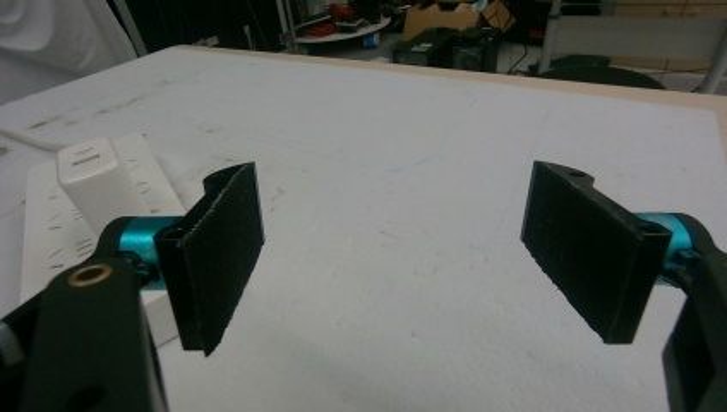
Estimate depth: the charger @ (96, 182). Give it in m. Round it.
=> 0.18 m
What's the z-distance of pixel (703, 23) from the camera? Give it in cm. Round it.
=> 133 cm
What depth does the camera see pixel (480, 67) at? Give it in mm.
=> 1634 mm
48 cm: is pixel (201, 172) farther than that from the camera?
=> Nope
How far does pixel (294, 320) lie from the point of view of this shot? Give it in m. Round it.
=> 0.19 m
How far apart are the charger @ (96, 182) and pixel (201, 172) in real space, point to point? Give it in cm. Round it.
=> 14 cm
